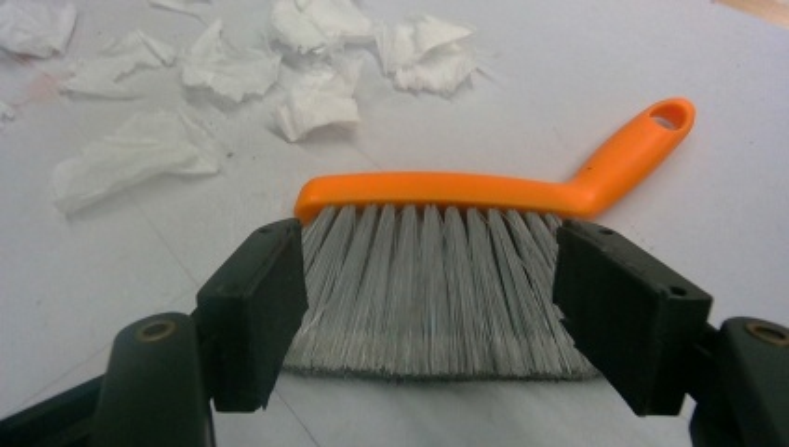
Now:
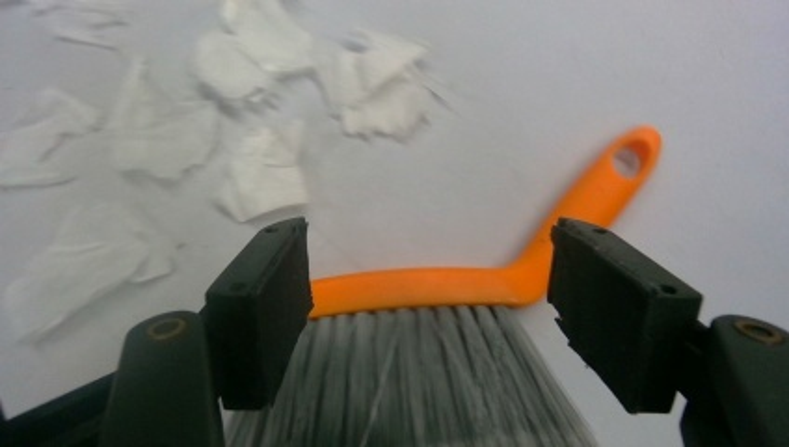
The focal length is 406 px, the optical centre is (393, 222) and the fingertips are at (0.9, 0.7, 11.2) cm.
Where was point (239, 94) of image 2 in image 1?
[304, 44]
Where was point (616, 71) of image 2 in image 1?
[645, 68]
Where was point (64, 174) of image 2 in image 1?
[134, 91]
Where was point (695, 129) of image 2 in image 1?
[724, 113]
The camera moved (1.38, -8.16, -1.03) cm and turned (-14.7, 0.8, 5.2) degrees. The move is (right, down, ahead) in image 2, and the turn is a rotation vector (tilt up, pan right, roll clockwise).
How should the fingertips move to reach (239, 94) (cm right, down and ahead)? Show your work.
Same point in image 1: (304, 44)
Lens distortion: small
With the camera's turn undone = (304, 44) rotated by (14.7, -0.8, -5.2) degrees = (259, -89)
Shift in y = -89 − 94 = -183 px
Pixels from centre = -89 − 222 = -311 px
Depth = (focal length × move down − pixels from centre × move ahead) ÷ shift = (406 × (-8.16) − (-311) × (-1.03)) ÷ (-183) = (-3312.96 − 320.33) ÷ (-183) = -3633.29 ÷ (-183) = 19.9 cm
Right of the camera = (x − centre x) × depth ÷ focal length = (239 − 393) × 19.9 ÷ 406 = -7.5 cm
Down from the camera = (y − centre y) × depth ÷ focal length = (94 − 222) × 19.9 ÷ 406 = -6.3 cm
Offset = (right, down, depth) − fingertips = (-7.5, -6.3, 19.9) − (0.9, 0.7, 11.2) = (-8.4, -7.0, 8.7) cm
Would closing now pinch that exact spot? no
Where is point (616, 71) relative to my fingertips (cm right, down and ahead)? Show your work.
Same point in image 1: (645, 68)
Lens distortion: small
With the camera's turn undone = (645, 68) rotated by (14.7, -0.8, -5.2) degrees = (653, -92)
Shift in y = -92 − 71 = -163 px
Pixels from centre = -92 − 222 = -314 px
Depth = (focal length × move down − pixels from centre × move ahead) ÷ shift = (406 × (-8.16) − (-314) × (-1.03)) ÷ (-163) = (-3312.96 − 323.42) ÷ (-163) = -3636.38 ÷ (-163) = 22.3 cm
Right of the camera ≈ 12.4 cm
Down from the camera ≈ -8.4 cm
Offset = (right, down, depth) − fingertips = (12.4, -8.4, 22.3) − (0.9, 0.7, 11.2) = (11.5, -9.1, 11.1) cm
Would closing now pinch that exact spot? no
